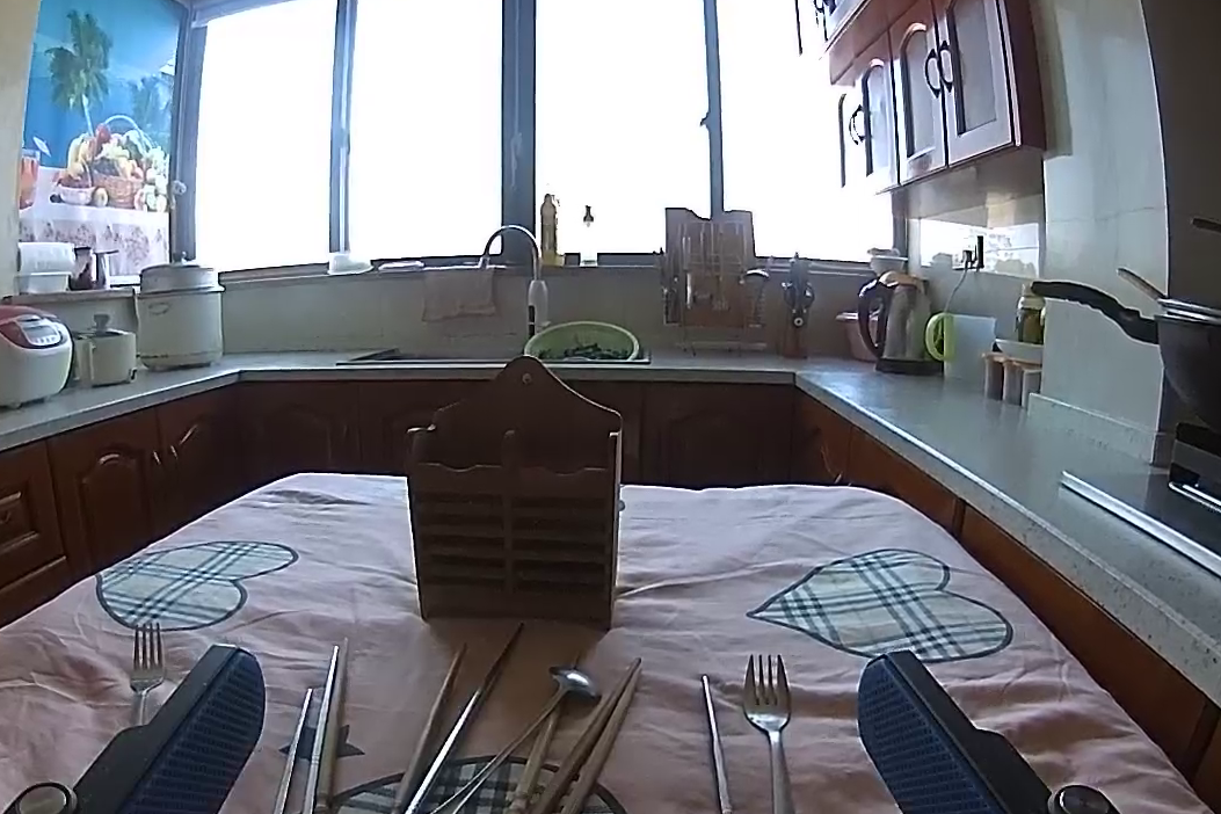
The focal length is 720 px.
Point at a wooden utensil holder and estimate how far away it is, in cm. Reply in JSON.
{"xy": [513, 478], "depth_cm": 48.9}
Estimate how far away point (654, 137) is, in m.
2.261
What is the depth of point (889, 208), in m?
2.178
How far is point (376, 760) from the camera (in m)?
0.342
